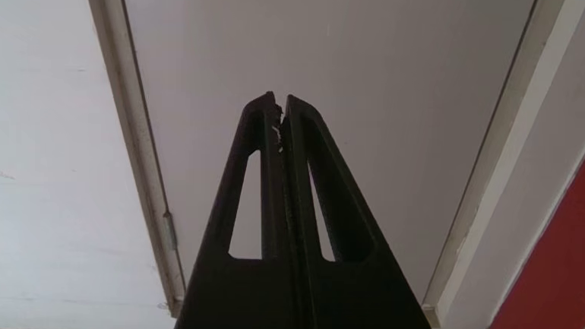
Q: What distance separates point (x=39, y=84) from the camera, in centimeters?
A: around 64 centimeters
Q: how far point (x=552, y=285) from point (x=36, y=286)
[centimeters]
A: around 96 centimeters
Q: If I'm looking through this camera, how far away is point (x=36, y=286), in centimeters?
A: around 99 centimeters
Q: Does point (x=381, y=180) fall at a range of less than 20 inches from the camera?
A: no
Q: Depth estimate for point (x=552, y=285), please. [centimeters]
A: around 83 centimeters
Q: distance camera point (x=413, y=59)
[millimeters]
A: around 671 millimeters
